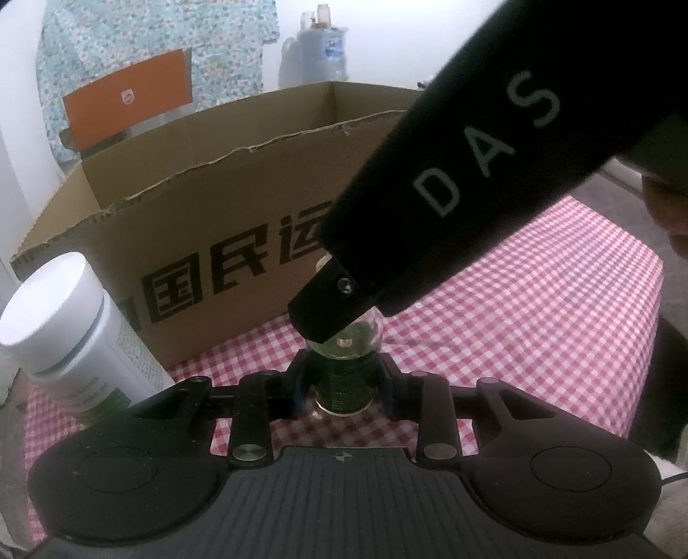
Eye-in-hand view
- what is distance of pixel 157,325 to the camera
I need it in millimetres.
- 154 mm.
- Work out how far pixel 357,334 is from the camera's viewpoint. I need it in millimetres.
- Maybe 112 mm.
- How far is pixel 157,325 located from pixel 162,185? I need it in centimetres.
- About 7.8 cm.
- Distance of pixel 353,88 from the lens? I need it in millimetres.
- 304 mm from the camera.
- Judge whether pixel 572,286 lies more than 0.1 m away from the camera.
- Yes
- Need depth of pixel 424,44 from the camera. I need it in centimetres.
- Looks like 168.3 cm.
